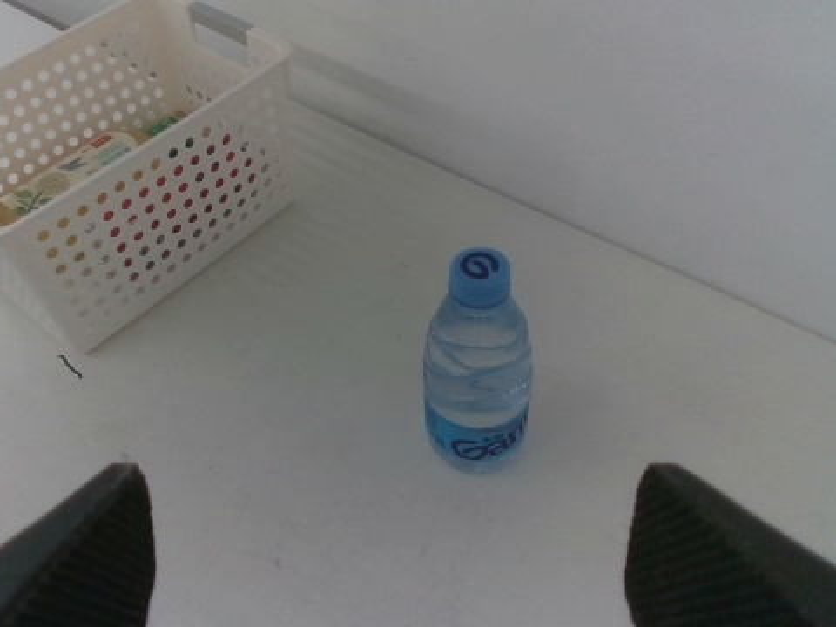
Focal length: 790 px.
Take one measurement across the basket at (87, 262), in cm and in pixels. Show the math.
True size ~ 21.6 cm
Edges: (42, 47), (203, 265)
Size in pixels = sqrt((203 - 42)**2 + (265 - 47)**2) = 271 px
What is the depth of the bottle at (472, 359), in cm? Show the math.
True size ~ 6.1 cm
Edges: (424, 359), (532, 359)
Size in pixels = 532 - 424 = 108 px
Distance from the camera = focal length * true size / size in pixels = 790 * 6.1 / 108 = 44.6 cm
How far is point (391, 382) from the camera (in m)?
0.57
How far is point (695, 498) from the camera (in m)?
0.10
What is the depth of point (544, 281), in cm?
63.4
